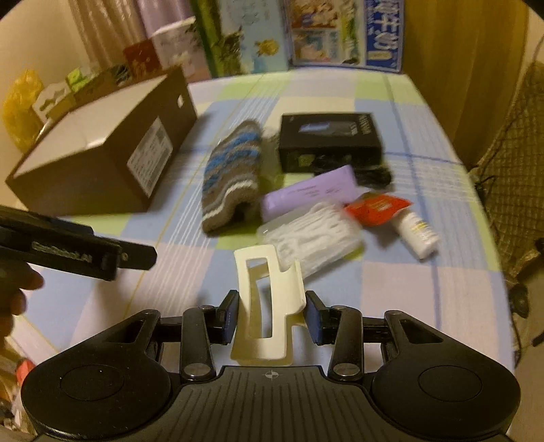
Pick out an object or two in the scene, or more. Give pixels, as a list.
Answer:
- cream plastic holder [268,306]

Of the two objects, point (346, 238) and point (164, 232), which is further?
point (164, 232)

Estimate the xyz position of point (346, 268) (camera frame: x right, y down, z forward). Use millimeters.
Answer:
(68, 30, 223)

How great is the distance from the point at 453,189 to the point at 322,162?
175 mm

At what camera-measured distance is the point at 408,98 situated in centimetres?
40.1

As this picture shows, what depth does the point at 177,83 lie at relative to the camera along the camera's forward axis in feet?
1.14

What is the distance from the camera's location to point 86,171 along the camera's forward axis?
0.25 metres

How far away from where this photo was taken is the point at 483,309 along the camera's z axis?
0.17 meters

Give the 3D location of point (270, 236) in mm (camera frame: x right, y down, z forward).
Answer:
(-1, 1, 229)

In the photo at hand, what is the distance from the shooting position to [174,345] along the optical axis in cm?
19.5

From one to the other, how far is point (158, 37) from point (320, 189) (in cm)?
60.5

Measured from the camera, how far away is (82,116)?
421mm

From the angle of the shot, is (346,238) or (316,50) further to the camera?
(316,50)

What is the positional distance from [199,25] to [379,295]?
65.1 cm

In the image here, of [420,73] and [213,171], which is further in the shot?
[420,73]

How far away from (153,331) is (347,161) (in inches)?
10.70

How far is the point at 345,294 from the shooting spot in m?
0.21

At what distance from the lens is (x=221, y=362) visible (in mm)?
175
